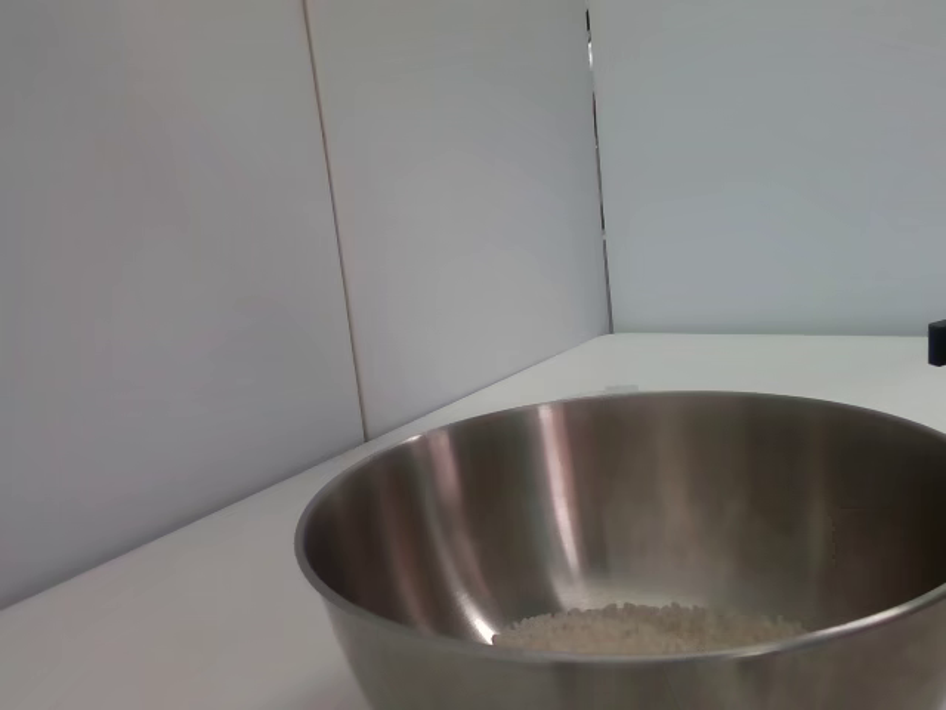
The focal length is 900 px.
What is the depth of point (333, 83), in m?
0.66
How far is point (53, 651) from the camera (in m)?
0.43
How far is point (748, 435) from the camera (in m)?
0.37
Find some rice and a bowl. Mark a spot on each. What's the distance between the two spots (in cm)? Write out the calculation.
Rice: at (631, 629), depth ≈ 37.0 cm
Bowl: at (795, 509), depth ≈ 35.3 cm
Difference in the image plane ≈ 8.0 cm
Depth difference = 37.0 − 35.3 = 1.7 cm
Distance = √(difference in the image plane² + depth difference²) = √(8.0² + 1.7²) = 8.2 cm
